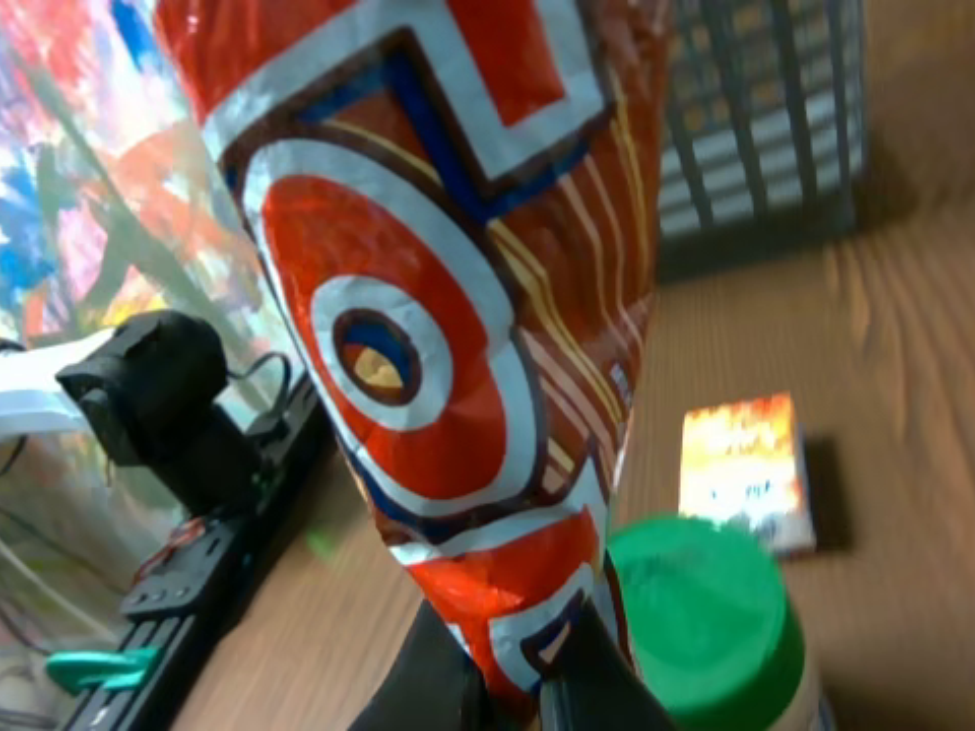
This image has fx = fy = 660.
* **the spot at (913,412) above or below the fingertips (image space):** above
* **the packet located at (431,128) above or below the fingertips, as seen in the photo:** above
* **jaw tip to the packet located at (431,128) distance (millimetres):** 70
